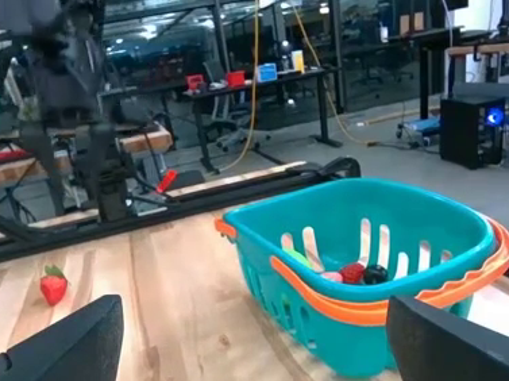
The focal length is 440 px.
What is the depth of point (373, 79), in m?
5.142
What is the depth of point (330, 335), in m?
0.312
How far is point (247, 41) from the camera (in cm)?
454.9
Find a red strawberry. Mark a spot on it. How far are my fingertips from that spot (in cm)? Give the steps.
Where the fingertips would meet: pixel (268, 312), depth ≈ 10.9 cm
Red strawberry: pixel (53, 283), depth ≈ 53.0 cm
Ahead = object depth - fingertip depth = 53.0 - 10.9 = 42.1 cm
Right of the fingertips ≈ -21.9 cm
Down from the fingertips ≈ 3.7 cm
Distance = √(ahead² + right² + down²) = √(42.1² + (-21.9)² + 3.7²) = 47.6 cm
